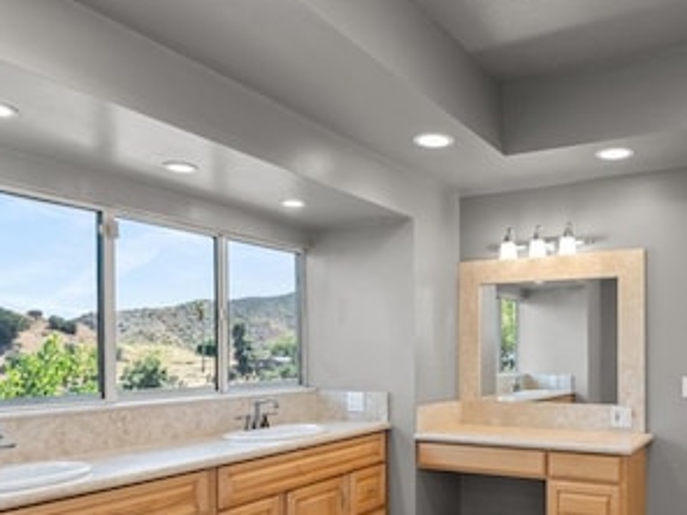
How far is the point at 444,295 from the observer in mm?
3734

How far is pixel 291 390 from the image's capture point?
12.4 feet

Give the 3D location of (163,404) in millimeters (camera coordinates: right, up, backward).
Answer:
(-842, -757, -3163)

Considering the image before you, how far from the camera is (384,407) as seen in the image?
355 centimetres

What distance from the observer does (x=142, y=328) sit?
333cm

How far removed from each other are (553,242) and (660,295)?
0.73 m

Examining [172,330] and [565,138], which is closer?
[565,138]

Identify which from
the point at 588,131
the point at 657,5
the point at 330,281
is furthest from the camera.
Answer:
the point at 330,281

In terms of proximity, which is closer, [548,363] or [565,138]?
[565,138]

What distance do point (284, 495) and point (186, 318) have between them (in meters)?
1.19

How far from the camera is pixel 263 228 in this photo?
3898 mm

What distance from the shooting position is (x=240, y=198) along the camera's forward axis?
11.4 ft

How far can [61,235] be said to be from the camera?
3.12 metres

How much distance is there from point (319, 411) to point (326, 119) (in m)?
1.87

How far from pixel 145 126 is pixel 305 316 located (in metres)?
1.90

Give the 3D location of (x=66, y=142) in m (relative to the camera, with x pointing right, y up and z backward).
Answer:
(-1.00, 0.41, -2.74)

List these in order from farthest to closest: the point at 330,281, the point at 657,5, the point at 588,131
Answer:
the point at 330,281, the point at 588,131, the point at 657,5

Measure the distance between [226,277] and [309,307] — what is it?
0.59 metres

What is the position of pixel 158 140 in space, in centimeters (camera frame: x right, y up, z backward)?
(-64, 42, -260)

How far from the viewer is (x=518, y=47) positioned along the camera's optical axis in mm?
2671

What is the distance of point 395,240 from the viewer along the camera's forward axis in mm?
3645

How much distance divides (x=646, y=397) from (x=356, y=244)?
2024mm

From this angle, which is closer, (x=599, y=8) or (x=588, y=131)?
(x=599, y=8)
